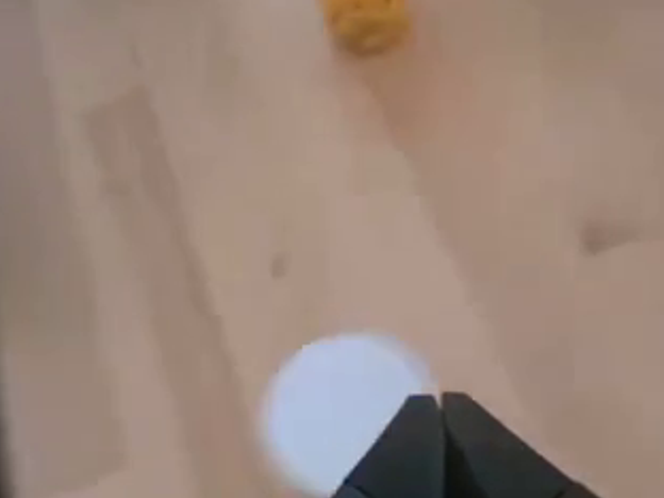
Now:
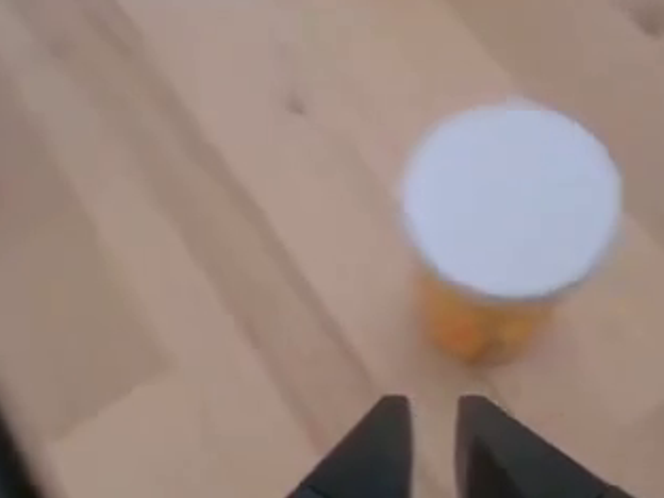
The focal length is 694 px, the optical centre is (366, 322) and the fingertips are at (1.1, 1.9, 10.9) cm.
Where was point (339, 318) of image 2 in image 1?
[264, 444]
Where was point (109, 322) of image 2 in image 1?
[97, 419]
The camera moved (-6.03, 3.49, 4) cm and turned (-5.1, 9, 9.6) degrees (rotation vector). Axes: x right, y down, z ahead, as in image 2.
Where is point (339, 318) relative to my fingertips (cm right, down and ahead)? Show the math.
Match in image 1: (264, 444)
Lens distortion: small
Without the rotation = (264, 444) rotated by (5.1, -9, -9.6) degrees = (169, 409)
Disparity in x = 169 - 339 = -170 px
Pixels from centre = 169 - 366 = -197 px
Depth = (focal length × move right - pixels from centre × move ahead) / disparity = (694 × (-6.03) - (-197) × 4) / (-170) = (-4184.82 - (-788)) / (-170) = -3396.82 / (-170) = 20.0 cm
Right of the camera = (x - centre x) × depth / focal length = (339 - 366) × 20.0 / 694 = -0.8 cm
Down from the camera = (y - centre y) × depth / focal length = (318 - 322) × 20.0 / 694 = -0.1 cm
From the fingertips = (right, down, depth) - fingertips = (-0.8, -0.1, 20.0) - (1.1, 1.9, 10.9) = (-1.9, -2.0, 9.1) cm
Would closing now pinch that exact spot? no
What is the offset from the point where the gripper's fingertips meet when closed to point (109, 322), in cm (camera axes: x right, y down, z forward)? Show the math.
Match in image 1: (97, 419)
Lens distortion: small
Without the rotation = (97, 419) rotated by (5.1, -9, -9.6) degrees = (-16, 417)
Disparity in x = -16 - 109 = -125 px
Pixels from centre = -16 - 366 = -382 px
Depth = (focal length × move right - pixels from centre × move ahead) / disparity = (694 × (-6.03) - (-382) × 4) / (-125) = (-4184.82 - (-1528)) / (-125) = -2656.82 / (-125) = 21.3 cm
Right of the camera = (x - centre x) × depth / focal length = (109 - 366) × 21.3 / 694 = -7.9 cm
Down from the camera = (y - centre y) × depth / focal length = (322 - 322) × 21.3 / 694 = 0.0 cm
From the fingertips = (right, down, depth) - fingertips = (-7.9, 0.0, 21.3) - (1.1, 1.9, 10.9) = (-9.0, -1.9, 10.4) cm
Would closing now pinch that exact spot? no
